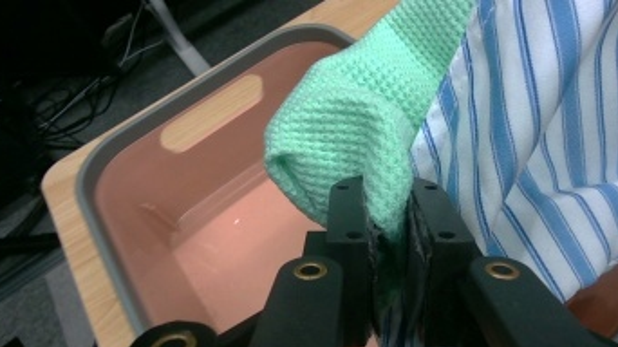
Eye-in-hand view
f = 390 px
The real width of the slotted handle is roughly 0.022 metres.
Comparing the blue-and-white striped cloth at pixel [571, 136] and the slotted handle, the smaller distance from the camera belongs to the blue-and-white striped cloth.
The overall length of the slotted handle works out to 0.085 metres.
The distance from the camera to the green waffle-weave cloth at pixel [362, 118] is 0.094 metres.
